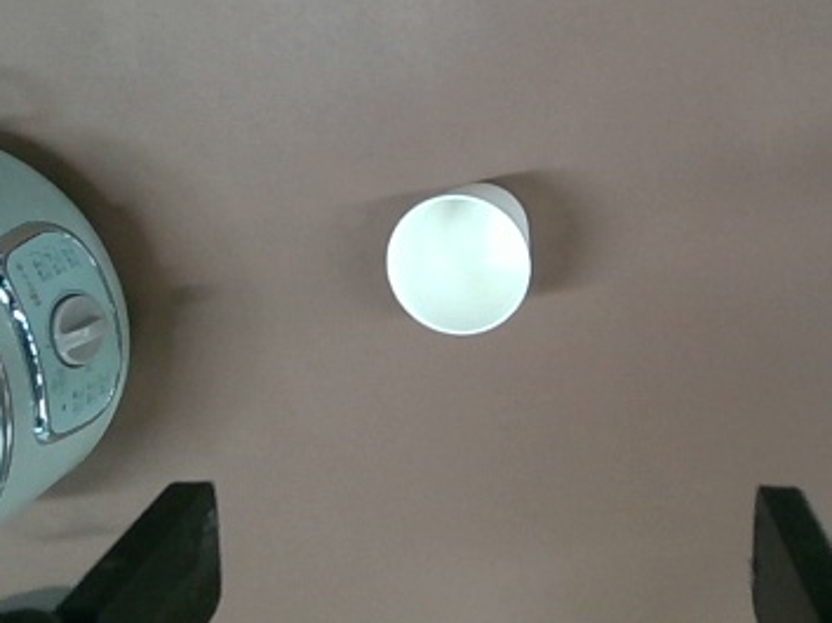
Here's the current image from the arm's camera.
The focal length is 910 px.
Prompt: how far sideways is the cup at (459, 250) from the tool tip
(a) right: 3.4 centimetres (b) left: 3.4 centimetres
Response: (b) left: 3.4 centimetres

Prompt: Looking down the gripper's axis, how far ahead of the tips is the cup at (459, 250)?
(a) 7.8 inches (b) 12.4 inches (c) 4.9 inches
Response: (b) 12.4 inches

